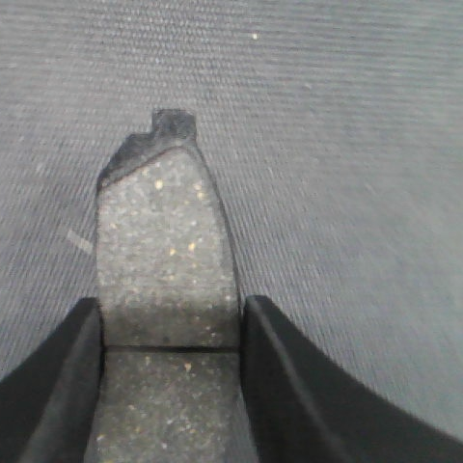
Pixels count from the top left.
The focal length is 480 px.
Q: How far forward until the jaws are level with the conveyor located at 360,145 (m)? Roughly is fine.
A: 0.06 m.
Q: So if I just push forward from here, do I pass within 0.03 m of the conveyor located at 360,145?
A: No.
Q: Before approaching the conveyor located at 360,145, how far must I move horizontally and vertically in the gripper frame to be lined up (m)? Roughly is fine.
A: Right 0.06 m; up 0.03 m.
